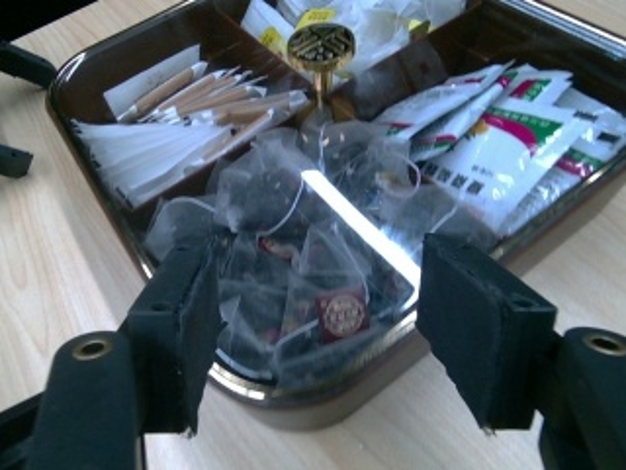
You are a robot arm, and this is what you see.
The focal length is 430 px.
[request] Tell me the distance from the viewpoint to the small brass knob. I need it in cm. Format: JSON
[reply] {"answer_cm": 20.1}
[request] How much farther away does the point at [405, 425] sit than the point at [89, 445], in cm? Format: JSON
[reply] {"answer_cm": 14.5}
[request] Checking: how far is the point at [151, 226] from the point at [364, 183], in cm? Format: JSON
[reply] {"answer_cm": 9.9}
